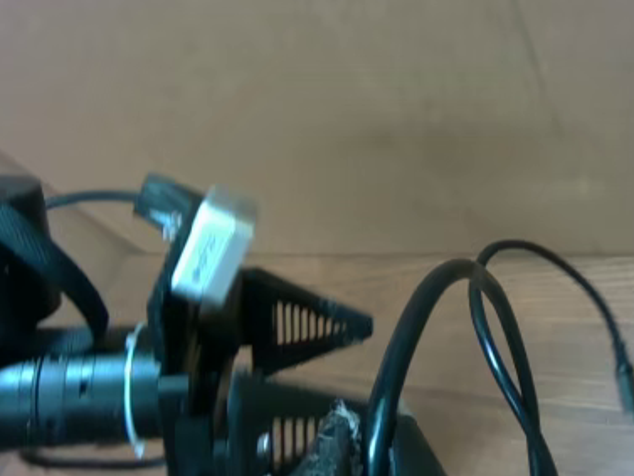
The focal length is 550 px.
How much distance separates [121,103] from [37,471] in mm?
603

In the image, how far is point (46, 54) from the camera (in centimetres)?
60.4

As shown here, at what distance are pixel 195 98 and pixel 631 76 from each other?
1.314 feet

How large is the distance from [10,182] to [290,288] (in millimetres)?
145

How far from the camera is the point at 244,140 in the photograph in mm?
603

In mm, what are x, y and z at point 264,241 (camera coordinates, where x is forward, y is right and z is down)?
(819, -73, 5)

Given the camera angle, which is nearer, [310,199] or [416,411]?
[416,411]

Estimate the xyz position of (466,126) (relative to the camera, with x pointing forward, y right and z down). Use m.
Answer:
(0.455, 0.128, -0.095)

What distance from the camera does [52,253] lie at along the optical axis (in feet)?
0.82

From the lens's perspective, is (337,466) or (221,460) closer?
(337,466)

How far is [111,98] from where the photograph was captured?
62.9cm

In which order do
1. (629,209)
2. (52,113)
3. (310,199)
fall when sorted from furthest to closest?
(52,113)
(310,199)
(629,209)

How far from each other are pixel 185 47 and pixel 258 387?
37.7cm

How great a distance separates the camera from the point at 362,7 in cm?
39.2

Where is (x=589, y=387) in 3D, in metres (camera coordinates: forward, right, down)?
(0.473, 0.250, 0.138)

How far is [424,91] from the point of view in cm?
43.9

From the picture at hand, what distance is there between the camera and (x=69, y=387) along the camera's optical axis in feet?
0.82

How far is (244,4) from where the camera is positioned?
43.3cm

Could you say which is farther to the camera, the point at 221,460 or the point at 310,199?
the point at 310,199

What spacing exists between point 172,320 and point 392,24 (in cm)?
26.8

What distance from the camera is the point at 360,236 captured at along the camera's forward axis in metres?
0.69

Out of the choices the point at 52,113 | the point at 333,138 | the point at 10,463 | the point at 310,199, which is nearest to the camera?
the point at 333,138

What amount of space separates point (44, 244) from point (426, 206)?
1.347ft
